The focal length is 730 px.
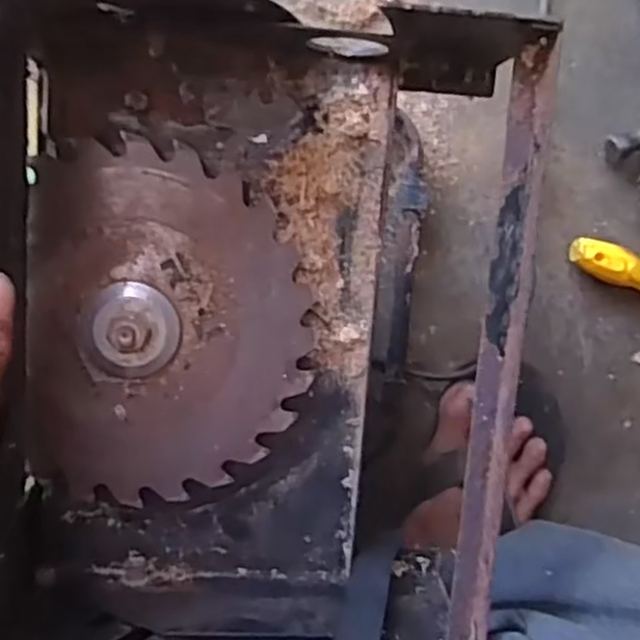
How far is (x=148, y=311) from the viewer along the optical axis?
14.67 inches

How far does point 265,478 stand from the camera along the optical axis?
41.9 centimetres

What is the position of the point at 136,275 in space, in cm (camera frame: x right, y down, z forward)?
(-9.5, -2.3, 37.8)

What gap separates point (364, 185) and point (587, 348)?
1.058 feet

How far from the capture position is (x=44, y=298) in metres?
0.37

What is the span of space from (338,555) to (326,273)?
168 mm

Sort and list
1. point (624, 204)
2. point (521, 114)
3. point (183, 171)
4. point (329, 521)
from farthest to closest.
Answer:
point (624, 204), point (329, 521), point (183, 171), point (521, 114)

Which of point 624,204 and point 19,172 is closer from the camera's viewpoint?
point 19,172

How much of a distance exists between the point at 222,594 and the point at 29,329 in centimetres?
18.0

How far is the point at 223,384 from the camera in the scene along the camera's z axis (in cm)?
39.0

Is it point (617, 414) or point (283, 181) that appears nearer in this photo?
point (283, 181)

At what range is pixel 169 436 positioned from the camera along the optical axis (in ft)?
1.29

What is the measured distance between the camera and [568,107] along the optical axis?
0.58m

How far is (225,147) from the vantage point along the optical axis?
1.265ft

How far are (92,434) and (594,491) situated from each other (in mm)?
454

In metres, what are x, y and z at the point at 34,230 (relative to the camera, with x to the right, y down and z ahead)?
(-0.143, -0.045, 0.368)

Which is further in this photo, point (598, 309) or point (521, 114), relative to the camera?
point (598, 309)

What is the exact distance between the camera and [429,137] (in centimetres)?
58.5

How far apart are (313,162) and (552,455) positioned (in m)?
0.38

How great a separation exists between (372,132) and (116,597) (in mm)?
289

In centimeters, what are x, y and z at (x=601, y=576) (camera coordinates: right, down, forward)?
(14.8, 13.5, 37.8)

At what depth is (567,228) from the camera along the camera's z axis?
600 millimetres

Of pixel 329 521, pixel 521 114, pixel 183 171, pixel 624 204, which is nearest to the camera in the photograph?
pixel 521 114
